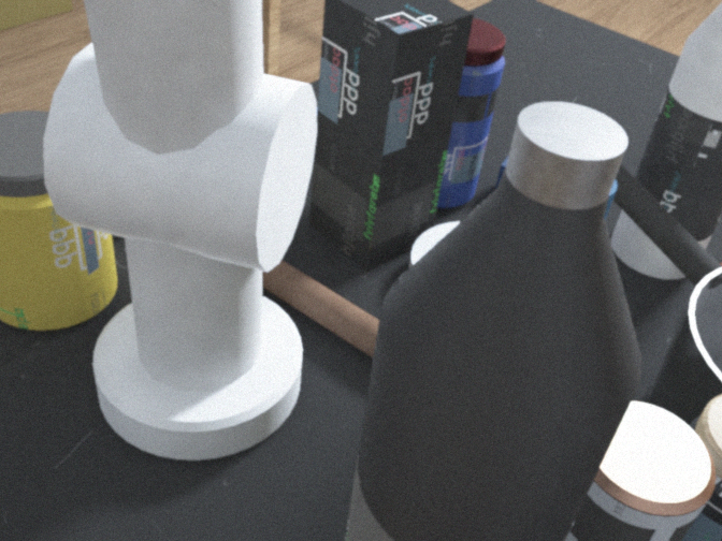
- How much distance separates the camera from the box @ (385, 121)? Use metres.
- 0.555m.
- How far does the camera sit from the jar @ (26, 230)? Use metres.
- 0.501m.
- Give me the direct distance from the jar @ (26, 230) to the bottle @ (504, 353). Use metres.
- 0.368m.
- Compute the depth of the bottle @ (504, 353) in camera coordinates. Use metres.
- 0.230m.
